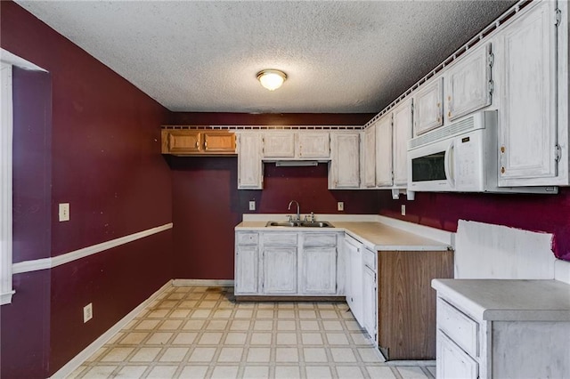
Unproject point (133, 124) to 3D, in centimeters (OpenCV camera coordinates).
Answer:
(-157, -68, 305)

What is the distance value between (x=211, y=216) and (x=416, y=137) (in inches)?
111

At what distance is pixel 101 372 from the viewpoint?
211 cm

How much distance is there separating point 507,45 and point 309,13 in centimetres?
107

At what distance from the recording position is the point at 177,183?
4.07 metres

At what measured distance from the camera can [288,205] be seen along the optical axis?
4.08 metres

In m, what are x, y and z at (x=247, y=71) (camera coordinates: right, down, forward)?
(-0.35, -1.08, 2.68)

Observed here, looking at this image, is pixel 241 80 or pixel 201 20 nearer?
pixel 201 20

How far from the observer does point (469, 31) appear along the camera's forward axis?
2.03 m

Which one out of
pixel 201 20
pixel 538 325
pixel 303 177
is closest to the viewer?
pixel 538 325

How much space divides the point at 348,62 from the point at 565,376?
7.58 ft

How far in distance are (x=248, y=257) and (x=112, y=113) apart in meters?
2.03

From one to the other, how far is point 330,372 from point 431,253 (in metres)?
1.16

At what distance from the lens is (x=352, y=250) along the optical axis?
3021mm

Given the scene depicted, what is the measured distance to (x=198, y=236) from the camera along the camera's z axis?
13.4 feet

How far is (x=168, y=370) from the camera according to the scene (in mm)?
2135

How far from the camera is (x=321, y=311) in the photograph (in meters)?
3.19

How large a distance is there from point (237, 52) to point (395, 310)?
7.72 ft

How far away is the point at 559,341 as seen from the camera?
45.2 inches

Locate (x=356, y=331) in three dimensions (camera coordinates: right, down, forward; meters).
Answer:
(0.67, 1.32, 2.74)

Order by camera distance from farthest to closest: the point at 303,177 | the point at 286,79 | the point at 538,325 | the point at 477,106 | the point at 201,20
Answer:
the point at 303,177
the point at 286,79
the point at 201,20
the point at 477,106
the point at 538,325

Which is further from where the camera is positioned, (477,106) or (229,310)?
(229,310)
